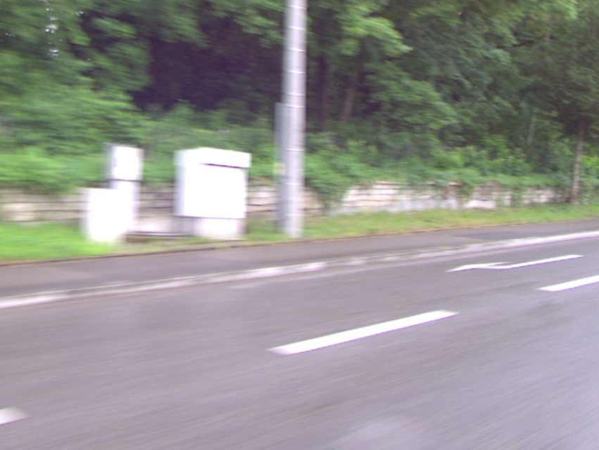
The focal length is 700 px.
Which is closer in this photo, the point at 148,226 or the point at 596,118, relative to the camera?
the point at 148,226

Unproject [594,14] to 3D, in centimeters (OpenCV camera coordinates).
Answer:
(1128, -801, 3037)

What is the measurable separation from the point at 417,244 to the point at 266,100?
11.7m

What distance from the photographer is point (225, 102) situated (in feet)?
79.7

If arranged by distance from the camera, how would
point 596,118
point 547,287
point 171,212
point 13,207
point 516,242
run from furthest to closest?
point 596,118 → point 516,242 → point 171,212 → point 13,207 → point 547,287

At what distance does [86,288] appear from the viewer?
861cm

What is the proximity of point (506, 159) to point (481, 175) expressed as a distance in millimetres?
3758

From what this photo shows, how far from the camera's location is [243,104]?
24.1m

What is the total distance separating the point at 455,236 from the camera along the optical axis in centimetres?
1777

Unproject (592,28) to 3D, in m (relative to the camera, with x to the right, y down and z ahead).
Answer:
(11.07, -7.40, 30.06)

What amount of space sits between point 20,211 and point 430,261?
25.5 ft

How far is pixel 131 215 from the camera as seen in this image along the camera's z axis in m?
13.8

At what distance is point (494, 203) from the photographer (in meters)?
27.5

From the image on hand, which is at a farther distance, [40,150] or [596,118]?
[596,118]

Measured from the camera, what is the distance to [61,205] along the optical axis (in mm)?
13307

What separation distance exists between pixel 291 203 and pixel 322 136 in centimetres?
623

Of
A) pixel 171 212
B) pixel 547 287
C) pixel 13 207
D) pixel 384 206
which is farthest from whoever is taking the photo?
pixel 384 206

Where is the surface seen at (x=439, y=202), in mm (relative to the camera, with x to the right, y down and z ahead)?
(4418, -742, 24583)

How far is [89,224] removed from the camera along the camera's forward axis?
12.8 meters

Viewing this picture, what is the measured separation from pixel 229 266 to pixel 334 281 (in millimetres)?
1584

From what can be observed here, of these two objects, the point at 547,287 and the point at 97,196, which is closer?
the point at 547,287

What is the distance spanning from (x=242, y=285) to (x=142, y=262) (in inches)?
80.6

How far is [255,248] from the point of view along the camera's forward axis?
548 inches
